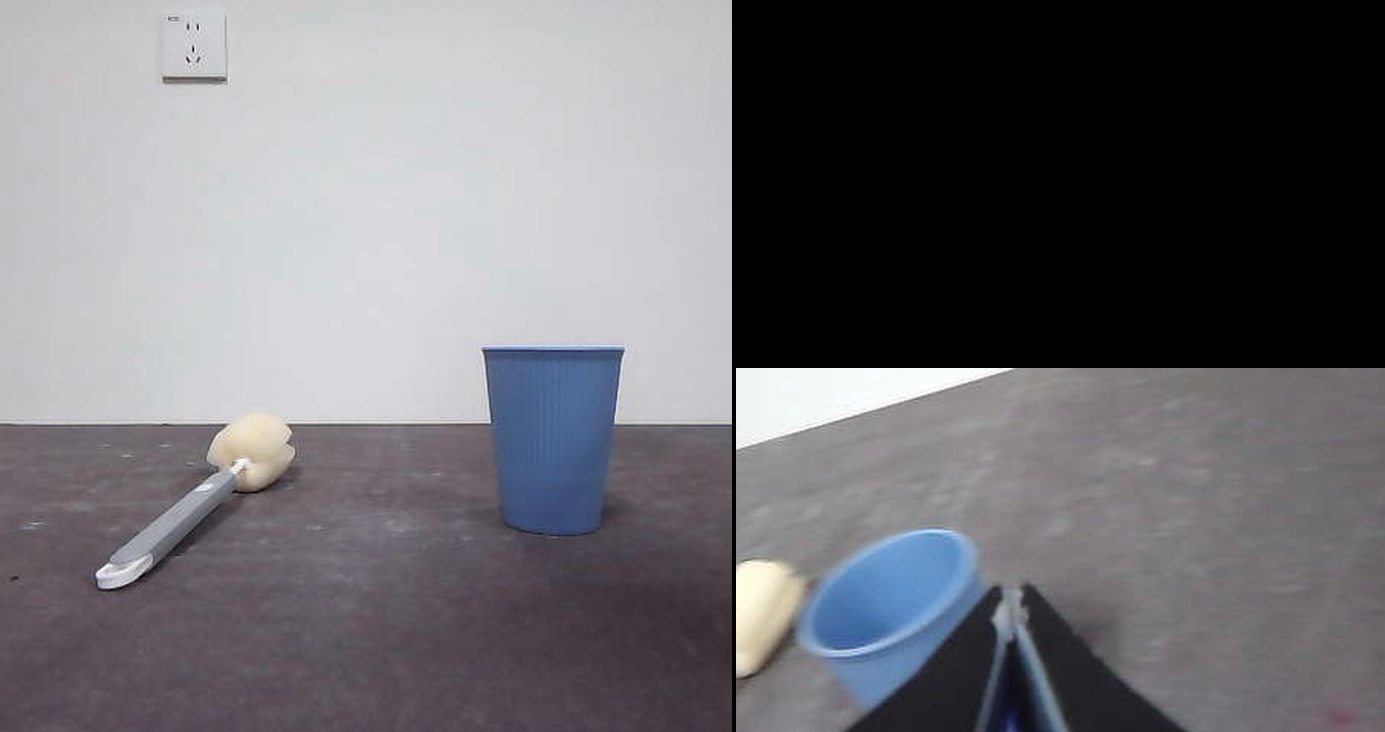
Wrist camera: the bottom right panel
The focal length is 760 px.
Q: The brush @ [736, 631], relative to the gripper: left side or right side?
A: Left.
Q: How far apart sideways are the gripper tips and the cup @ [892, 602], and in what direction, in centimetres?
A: Left by 5.9 cm.
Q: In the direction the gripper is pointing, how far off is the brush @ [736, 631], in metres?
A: Roughly 0.327 m.
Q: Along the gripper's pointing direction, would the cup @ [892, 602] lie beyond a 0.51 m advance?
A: No.
